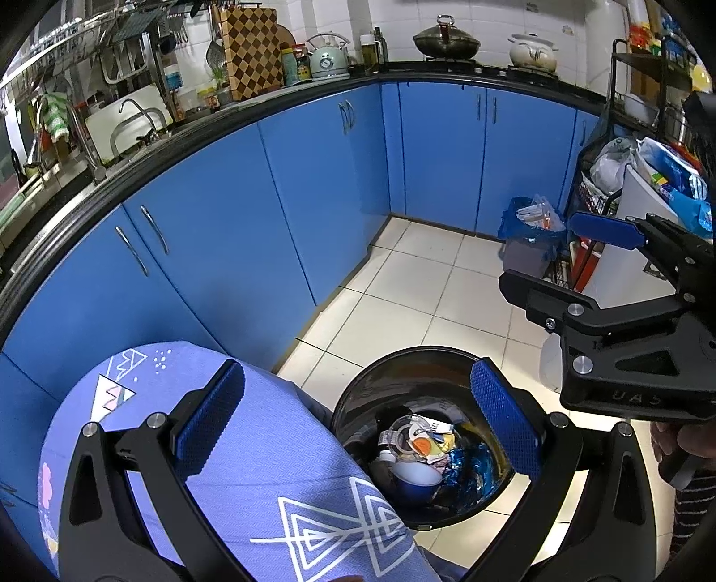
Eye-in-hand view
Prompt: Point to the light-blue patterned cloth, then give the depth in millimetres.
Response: (224, 448), 202 mm

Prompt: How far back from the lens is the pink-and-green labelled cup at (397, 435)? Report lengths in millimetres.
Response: No pink-and-green labelled cup in view.

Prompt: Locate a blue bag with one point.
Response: (530, 233)

